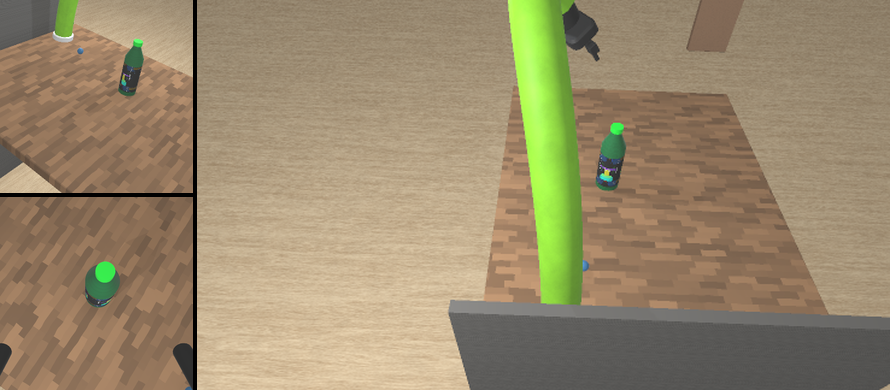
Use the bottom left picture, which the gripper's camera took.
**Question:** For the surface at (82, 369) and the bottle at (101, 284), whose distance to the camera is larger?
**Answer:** The surface at (82, 369)

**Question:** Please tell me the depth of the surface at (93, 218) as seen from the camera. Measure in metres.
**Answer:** 0.560 m

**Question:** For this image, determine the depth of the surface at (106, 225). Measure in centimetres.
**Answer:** 55.9 cm

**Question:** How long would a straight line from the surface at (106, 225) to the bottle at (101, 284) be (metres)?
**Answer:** 0.256 m

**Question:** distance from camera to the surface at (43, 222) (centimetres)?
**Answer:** 55.2 cm

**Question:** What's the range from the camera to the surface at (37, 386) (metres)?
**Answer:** 0.478 m

